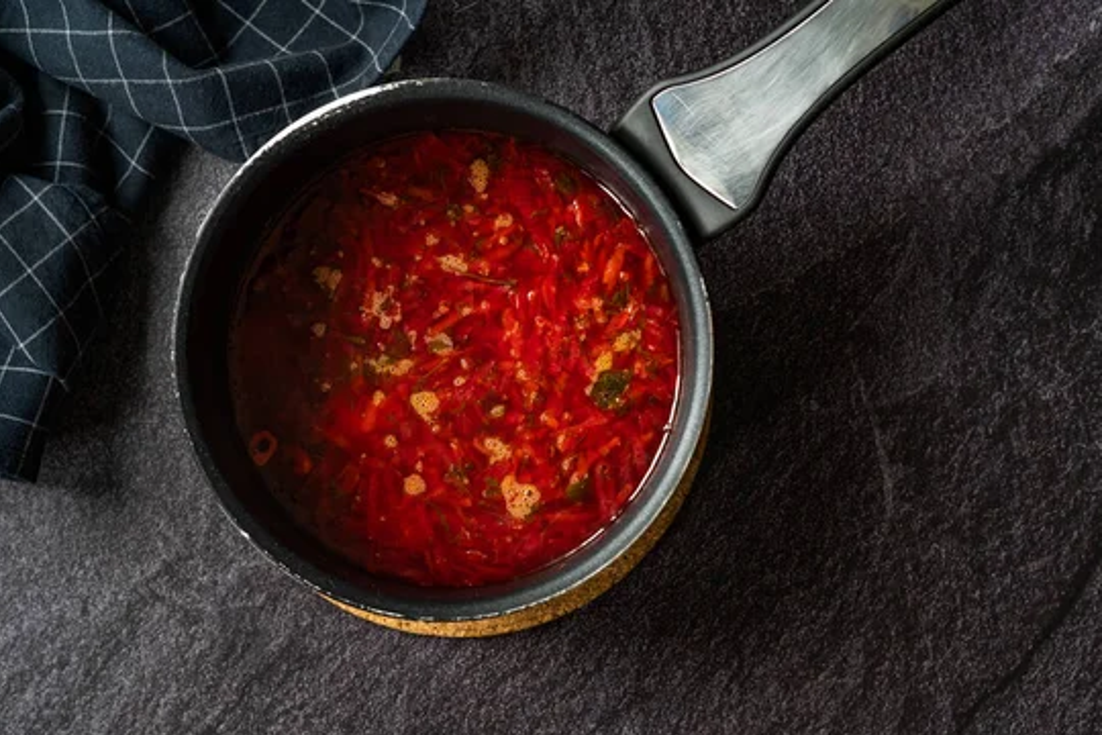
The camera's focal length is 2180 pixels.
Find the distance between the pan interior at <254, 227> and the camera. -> about 26.8in
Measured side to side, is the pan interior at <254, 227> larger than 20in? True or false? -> false
